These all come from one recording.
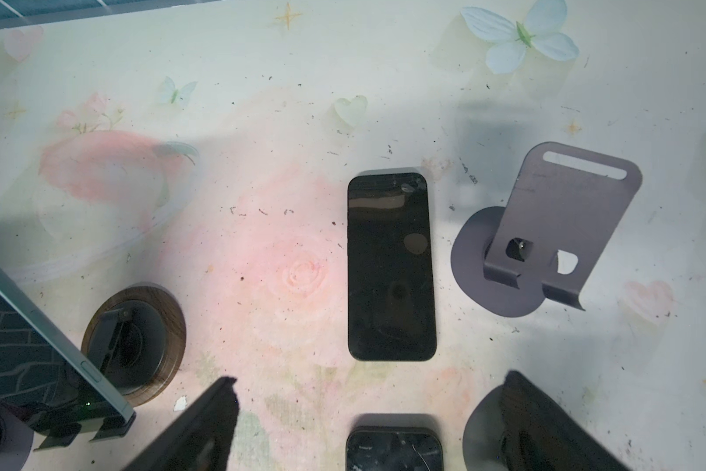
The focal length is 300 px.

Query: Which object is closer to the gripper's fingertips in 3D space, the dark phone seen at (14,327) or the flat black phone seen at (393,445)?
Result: flat black phone
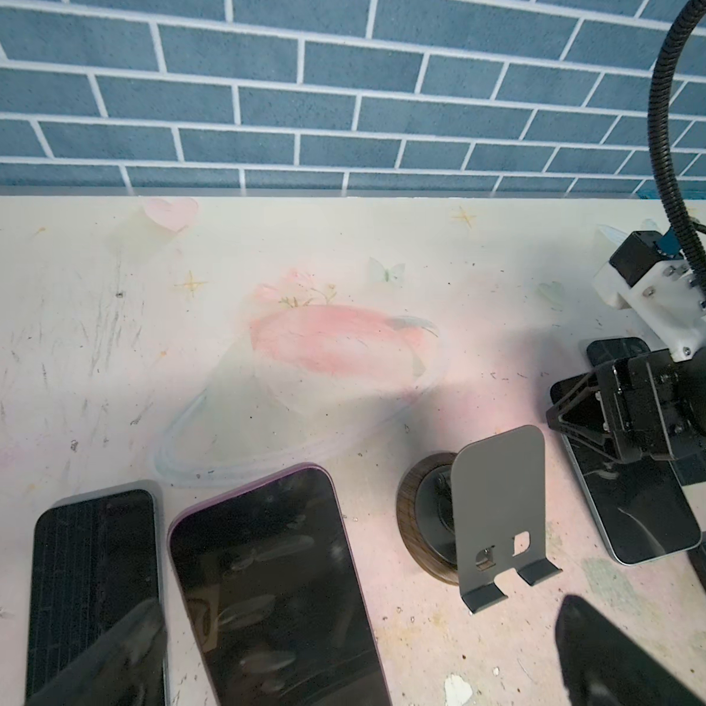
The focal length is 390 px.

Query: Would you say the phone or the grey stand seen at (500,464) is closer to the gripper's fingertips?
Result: phone
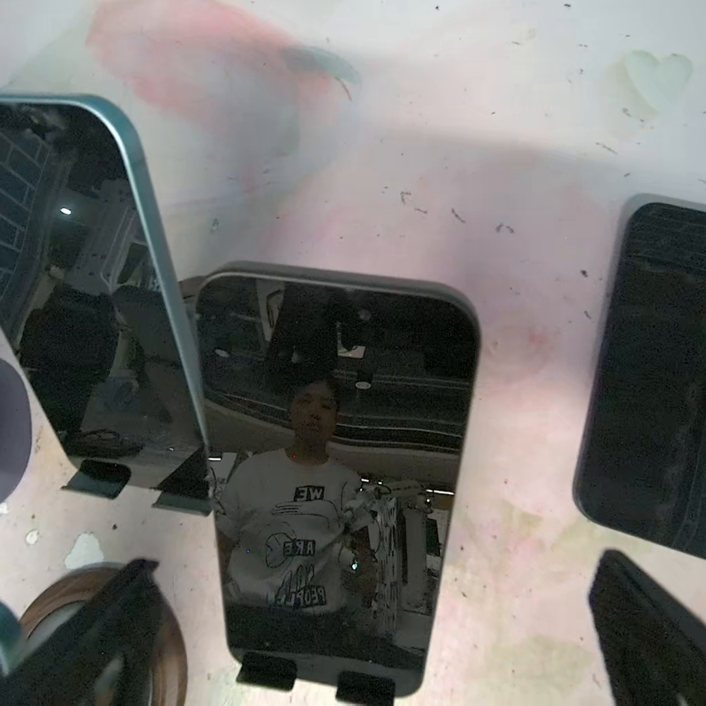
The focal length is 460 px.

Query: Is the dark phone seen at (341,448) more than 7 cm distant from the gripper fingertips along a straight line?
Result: No
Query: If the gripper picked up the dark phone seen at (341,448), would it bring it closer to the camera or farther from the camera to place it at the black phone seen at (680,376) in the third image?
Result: farther
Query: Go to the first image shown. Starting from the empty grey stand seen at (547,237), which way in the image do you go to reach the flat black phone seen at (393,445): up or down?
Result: down
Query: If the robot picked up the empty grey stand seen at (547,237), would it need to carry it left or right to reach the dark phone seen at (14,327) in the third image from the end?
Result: left
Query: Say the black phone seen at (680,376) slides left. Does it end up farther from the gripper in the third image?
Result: No
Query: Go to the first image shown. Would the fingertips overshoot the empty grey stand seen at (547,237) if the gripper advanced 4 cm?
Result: No
